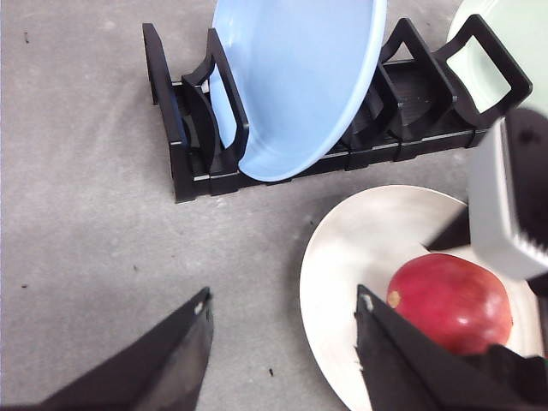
the point at column 451, row 188 or the point at column 221, row 190 farther away	the point at column 451, row 188
nearer to lens (the point at column 374, row 151 / the point at column 468, row 300)	the point at column 468, row 300
depth of the point at column 199, row 349	4.2 inches
